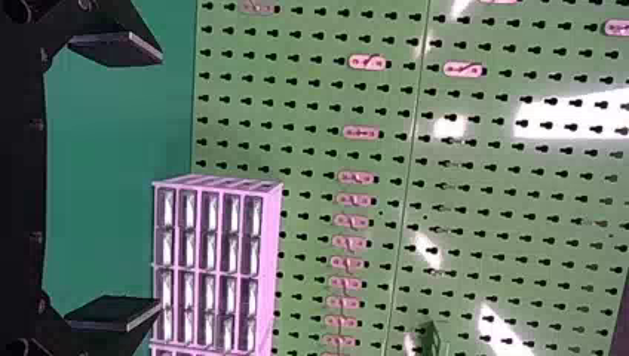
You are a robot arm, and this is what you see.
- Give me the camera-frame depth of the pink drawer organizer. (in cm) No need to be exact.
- 61 centimetres
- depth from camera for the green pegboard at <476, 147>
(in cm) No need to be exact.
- 69 centimetres
